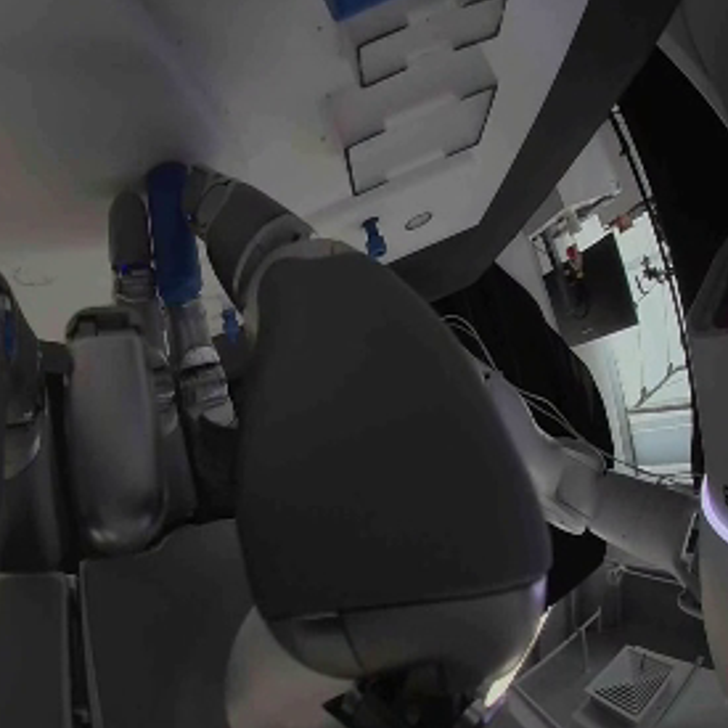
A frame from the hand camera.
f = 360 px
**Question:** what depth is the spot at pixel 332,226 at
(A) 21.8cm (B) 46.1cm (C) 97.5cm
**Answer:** A

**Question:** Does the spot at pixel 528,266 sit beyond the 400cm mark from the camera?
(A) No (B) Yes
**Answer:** A

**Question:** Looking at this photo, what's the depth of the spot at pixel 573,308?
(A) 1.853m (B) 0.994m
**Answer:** A

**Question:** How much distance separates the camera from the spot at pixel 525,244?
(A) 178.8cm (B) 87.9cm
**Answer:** A

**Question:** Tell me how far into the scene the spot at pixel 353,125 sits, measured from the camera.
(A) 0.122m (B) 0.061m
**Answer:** A

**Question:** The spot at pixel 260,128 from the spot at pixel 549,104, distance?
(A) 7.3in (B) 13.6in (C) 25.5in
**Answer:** A

